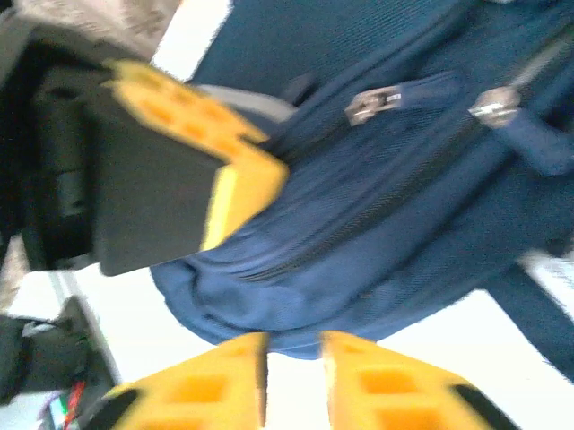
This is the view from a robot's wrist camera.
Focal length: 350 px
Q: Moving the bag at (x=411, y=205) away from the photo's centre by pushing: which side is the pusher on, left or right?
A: Left
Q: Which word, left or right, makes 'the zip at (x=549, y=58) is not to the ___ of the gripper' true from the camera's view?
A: Left
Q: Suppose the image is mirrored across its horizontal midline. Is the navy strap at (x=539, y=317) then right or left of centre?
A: Right
